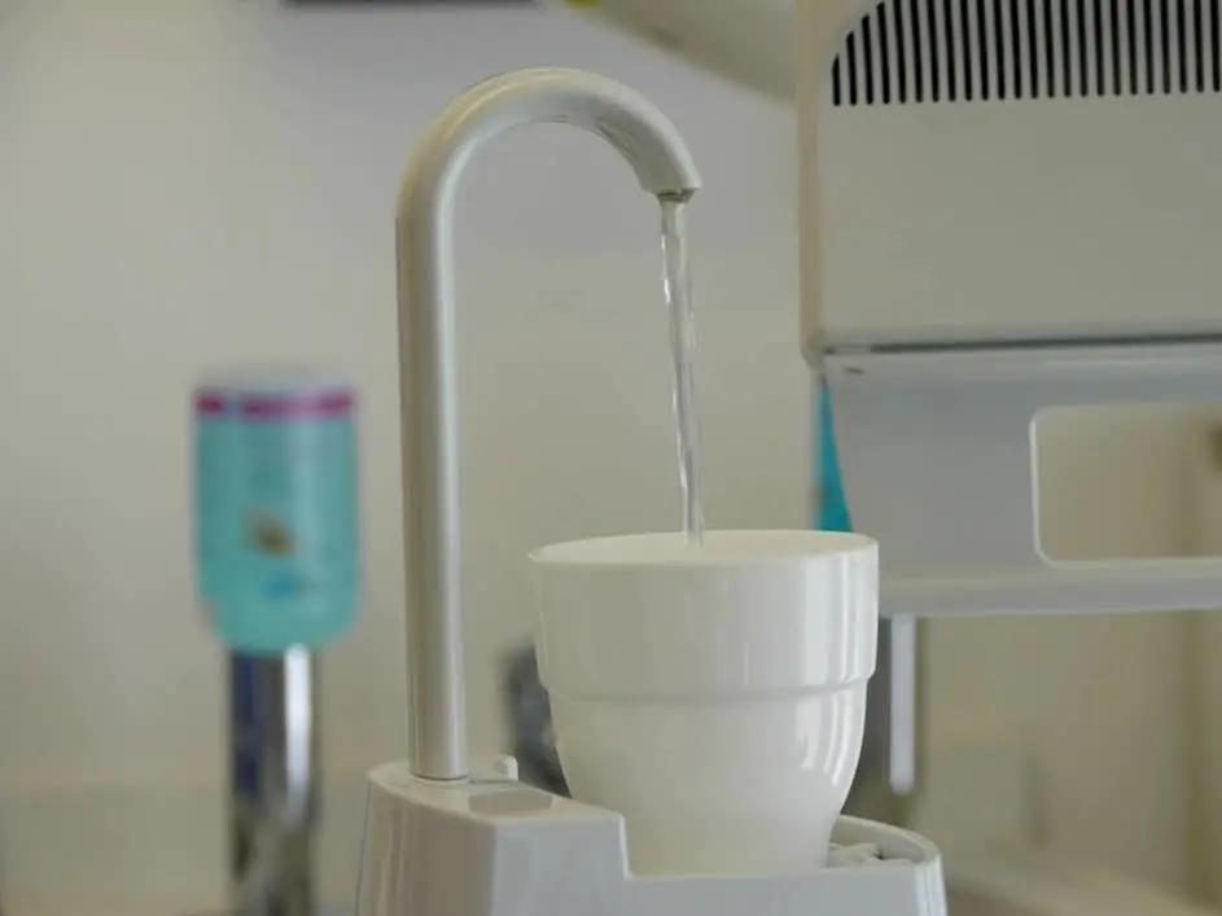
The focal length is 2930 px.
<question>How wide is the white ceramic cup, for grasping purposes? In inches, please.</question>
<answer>3.2 inches</answer>
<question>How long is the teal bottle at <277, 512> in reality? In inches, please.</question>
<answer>5.1 inches</answer>
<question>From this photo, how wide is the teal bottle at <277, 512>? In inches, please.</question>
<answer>3.0 inches</answer>
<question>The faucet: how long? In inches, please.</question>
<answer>6.6 inches</answer>
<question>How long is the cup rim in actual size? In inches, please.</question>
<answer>3.2 inches</answer>
